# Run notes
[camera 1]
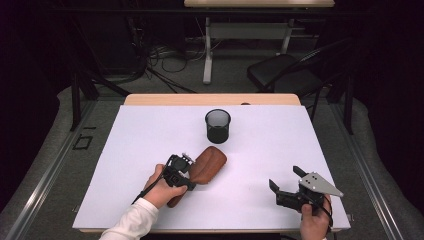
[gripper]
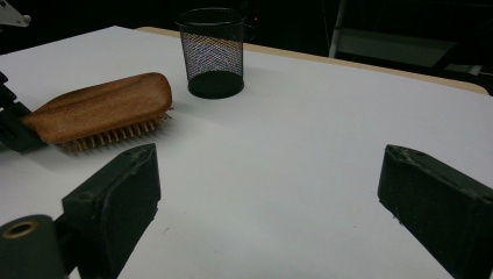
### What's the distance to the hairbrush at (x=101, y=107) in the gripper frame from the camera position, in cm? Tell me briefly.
That's 24.8 cm.

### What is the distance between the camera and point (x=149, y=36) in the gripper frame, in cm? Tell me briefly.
Around 56.7 cm.

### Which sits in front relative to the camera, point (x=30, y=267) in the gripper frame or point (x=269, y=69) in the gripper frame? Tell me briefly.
Point (x=30, y=267) in the gripper frame, I think.

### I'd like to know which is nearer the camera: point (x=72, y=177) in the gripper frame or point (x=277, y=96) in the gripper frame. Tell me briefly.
Should be point (x=72, y=177) in the gripper frame.

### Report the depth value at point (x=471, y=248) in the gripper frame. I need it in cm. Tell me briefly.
Around 6.1 cm.

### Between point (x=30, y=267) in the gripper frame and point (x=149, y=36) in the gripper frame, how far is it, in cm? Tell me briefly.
Approximately 60.7 cm.

